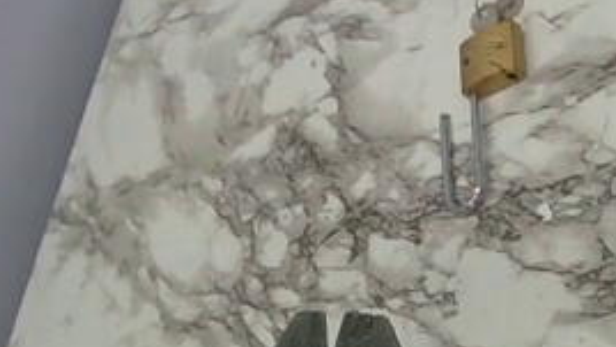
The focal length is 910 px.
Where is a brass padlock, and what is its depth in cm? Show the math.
Pixel: (493, 56)
Edges: (488, 25), (496, 94)
Apparent span = √((496 − 488)² + (94 − 25)²) = 69 px
Real span ≈ 3.1 cm
Depth = focal length × real span / apparent span = 910 × 3.1 / 69 = 40.9 cm
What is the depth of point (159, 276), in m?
0.556
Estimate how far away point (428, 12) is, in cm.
44.9
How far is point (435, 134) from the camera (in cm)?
42.1
